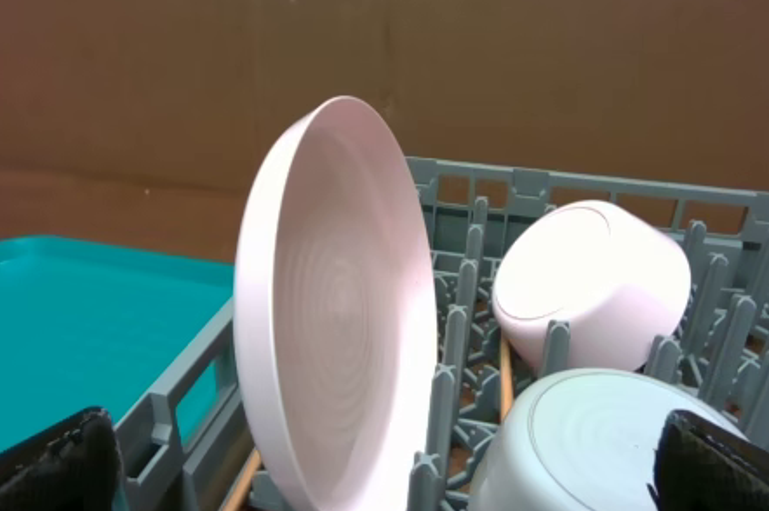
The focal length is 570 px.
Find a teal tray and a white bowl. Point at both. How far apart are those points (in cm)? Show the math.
Teal tray: at (35, 332), depth ≈ 42.0 cm
White bowl: at (592, 270), depth ≈ 30.5 cm
Offset in the image plane ≈ 37.8 cm
Depth offset = 42.0 - 30.5 = 11.5 cm
Distance = sqrt(offset in the image plane^2 + depth offset^2) = sqrt(37.8^2 + 11.5^2) = 39.5 cm
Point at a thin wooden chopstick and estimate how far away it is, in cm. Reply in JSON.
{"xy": [228, 506], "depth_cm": 27.4}
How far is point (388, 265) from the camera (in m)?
0.322
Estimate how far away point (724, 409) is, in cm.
35.9
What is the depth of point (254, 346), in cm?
16.9
